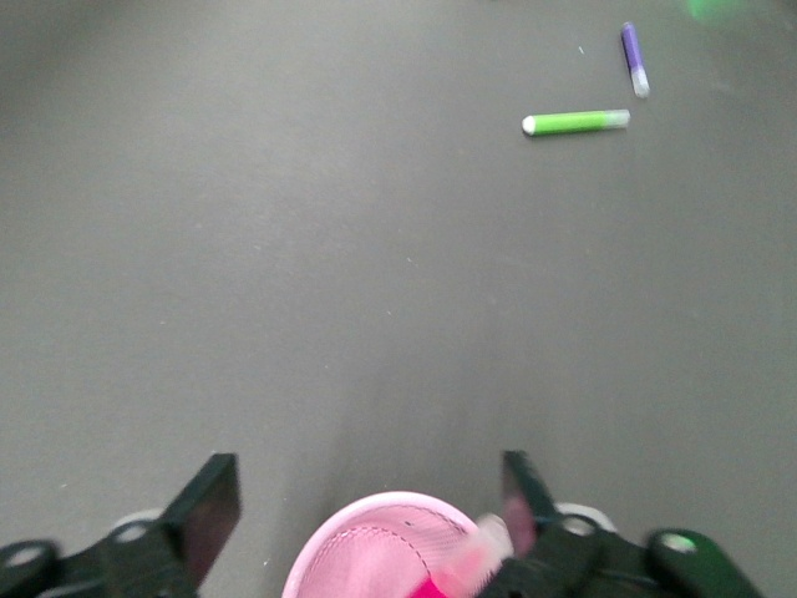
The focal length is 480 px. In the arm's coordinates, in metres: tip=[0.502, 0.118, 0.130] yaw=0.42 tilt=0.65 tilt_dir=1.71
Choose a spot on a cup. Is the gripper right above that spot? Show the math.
Cup: at (386, 550)
Going straight down, the gripper lands at: (352, 510)
Error right in the picture ≈ 0.026 m
Error up in the picture ≈ -0.012 m
Picture right, in the arm's axes = (cos(yaw), sin(yaw)) = (cos(0.42), sin(0.42)) = (0.913, 0.408)
Picture up, in the arm's axes = (-sin(yaw), cos(yaw)) = (-0.408, 0.913)
Move = error right * picture right + error up * picture up = 0.026 * (0.913, 0.408) + (-0.012) * (-0.408, 0.913) = (0.029, 0.000) m
New position = tip + move = (0.502, 0.118) + (0.029, 0.000) = (0.531, 0.118) m
Length of the move = sqrt(0.029^2 + 0.000^2) = 0.029 m
Lined up (within 0.02 m)? 0.029 >= 0.02, so no
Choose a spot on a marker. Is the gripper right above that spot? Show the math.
Marker: at (467, 567)
Going straight down, the gripper lands at: (352, 510)
Error right in the picture ≈ 0.047 m
Error up in the picture ≈ -0.023 m
Picture right, in the arm's axes = (cos(yaw), sin(yaw)) = (cos(0.42), sin(0.42)) = (0.913, 0.408)
Picture up, in the arm's axes = (-sin(yaw), cos(yaw)) = (-0.408, 0.913)
Move = error right * picture right + error up * picture up = 0.047 * (0.913, 0.408) + (-0.023) * (-0.408, 0.913) = (0.052, -0.002) m
New position = tip + move = (0.502, 0.118) + (0.052, -0.002) = (0.554, 0.116) m
Length of the move = sqrt(0.052^2 + (-0.002)^2) = 0.052 m
Lined up (within 0.02 m)? 0.052 >= 0.02, so no
